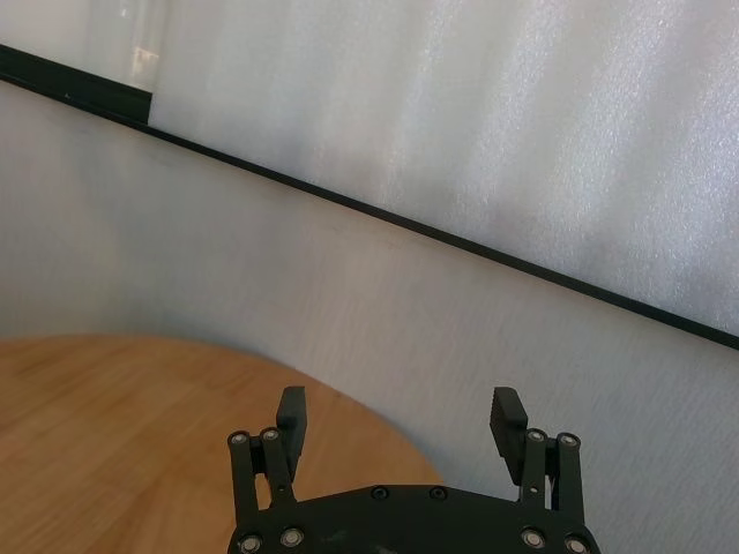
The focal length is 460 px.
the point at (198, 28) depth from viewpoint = 59.5 cm.
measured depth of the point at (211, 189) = 64.0 cm.
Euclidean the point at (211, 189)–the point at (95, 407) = 32.5 cm.
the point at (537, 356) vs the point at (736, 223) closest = The point at (736, 223).
